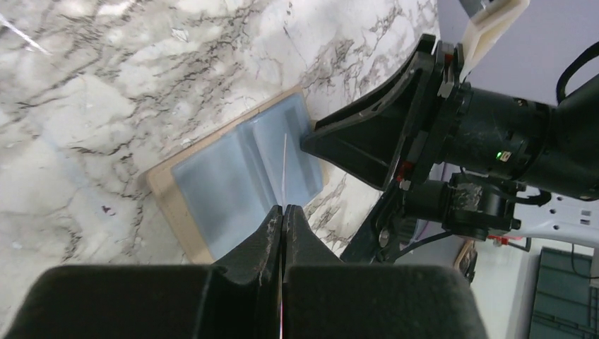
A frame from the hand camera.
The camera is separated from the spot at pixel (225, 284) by 4 cm.
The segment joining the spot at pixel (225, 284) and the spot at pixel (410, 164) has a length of 21 cm.
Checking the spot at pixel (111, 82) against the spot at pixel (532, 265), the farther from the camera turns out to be the spot at pixel (532, 265).
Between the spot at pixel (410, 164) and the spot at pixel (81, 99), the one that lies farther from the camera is the spot at pixel (410, 164).
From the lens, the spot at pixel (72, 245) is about 16 cm away.
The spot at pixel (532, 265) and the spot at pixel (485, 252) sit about 32 cm from each other.
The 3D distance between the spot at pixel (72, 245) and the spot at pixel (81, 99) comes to 8 cm.
